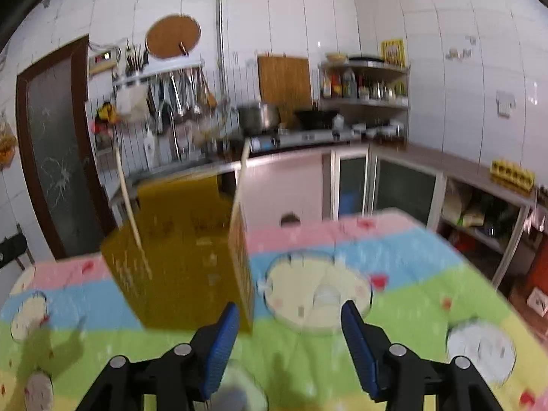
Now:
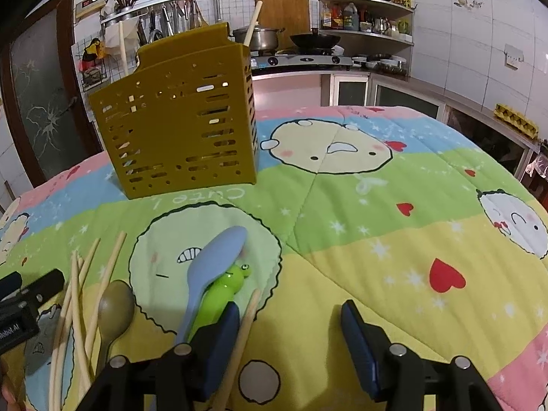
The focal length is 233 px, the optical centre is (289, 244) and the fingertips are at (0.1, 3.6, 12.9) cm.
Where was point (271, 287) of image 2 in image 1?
out of view
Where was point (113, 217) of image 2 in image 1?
[135, 348]
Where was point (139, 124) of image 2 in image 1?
[147, 274]
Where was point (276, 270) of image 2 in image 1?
out of view
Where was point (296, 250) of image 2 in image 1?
[279, 406]
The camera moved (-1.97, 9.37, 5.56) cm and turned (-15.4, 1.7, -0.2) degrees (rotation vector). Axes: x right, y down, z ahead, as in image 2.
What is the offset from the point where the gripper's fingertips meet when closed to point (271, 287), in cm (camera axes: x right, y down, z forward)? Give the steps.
In image 1: out of view, so can't triangulate
Depth by eye ≈ 13.5 cm
Right of the camera = (x - centre x) · depth / focal length = (271 - 289) · 13.5 / 233 = -1.0 cm
Down from the camera = (y - centre y) · depth / focal length = (287 - 244) · 13.5 / 233 = 2.5 cm
Offset = (right, down, depth) - fingertips = (-1.0, 2.5, 13.5) - (0.1, 3.6, 12.9) = (-1.1, -1.1, 0.6) cm
Between the fingers? maybe
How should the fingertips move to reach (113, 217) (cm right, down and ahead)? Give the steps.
In image 1: (135, 348)
Lens distortion: too large to triangulate
Depth by eye ≈ 18.8 cm
Right of the camera ≈ -18.0 cm
Down from the camera ≈ -2.7 cm
Offset = (right, down, depth) - fingertips = (-18.0, -2.7, 18.8) - (0.1, 3.6, 12.9) = (-18.1, -6.3, 5.9) cm
Between the fingers? no
